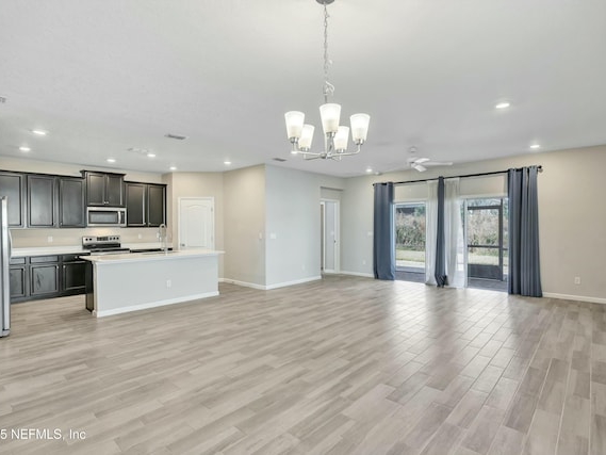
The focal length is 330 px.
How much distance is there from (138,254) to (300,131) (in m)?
4.62

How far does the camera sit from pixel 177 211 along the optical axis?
8213 mm

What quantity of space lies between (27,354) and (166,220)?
5015mm

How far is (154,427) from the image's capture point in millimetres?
2314

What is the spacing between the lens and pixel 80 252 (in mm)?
6876

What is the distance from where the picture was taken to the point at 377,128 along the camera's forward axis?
15.2 feet

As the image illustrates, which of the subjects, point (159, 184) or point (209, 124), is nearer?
point (209, 124)

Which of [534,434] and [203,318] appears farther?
[203,318]

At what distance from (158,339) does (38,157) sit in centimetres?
482

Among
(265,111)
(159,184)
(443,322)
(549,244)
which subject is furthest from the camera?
(159,184)

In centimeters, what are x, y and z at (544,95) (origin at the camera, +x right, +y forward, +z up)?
(252, 344, 138)

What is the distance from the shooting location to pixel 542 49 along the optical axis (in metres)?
2.54

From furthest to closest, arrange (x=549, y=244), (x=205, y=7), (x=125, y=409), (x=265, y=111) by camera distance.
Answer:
(x=549, y=244), (x=265, y=111), (x=125, y=409), (x=205, y=7)

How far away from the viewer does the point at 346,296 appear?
21.2 feet

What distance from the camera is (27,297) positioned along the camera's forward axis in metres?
6.22

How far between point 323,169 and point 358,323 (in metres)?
4.32

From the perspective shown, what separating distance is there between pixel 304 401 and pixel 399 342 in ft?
5.62

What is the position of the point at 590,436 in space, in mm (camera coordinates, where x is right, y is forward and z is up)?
(1911, 2184, -1386)

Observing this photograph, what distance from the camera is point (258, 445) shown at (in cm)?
211

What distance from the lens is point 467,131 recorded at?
4.76 meters

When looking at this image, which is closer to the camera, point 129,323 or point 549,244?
point 129,323

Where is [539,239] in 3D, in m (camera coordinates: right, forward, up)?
(4.47, 6.23, -0.22)

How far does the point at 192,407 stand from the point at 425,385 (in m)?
1.93
